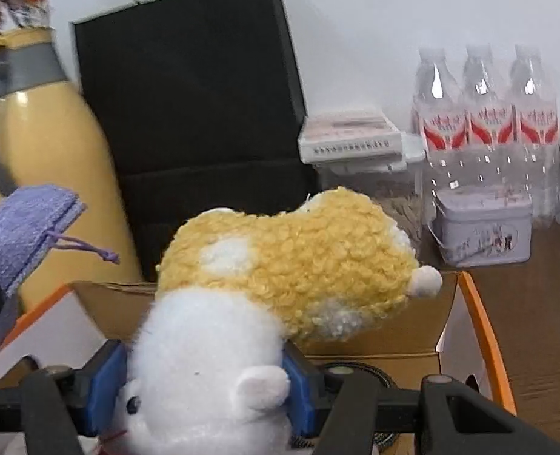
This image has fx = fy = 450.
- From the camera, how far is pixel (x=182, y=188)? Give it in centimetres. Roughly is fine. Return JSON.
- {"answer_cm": 51}
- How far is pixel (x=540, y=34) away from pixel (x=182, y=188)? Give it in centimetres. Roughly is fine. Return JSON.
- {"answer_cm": 50}
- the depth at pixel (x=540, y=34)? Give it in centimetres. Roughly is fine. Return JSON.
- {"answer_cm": 48}
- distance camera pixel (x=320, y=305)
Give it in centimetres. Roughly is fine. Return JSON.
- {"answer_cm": 14}
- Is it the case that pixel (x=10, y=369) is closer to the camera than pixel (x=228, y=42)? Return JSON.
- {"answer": true}
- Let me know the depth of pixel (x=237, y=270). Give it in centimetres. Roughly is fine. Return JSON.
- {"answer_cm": 14}
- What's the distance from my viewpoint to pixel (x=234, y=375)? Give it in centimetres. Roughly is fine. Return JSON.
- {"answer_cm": 11}
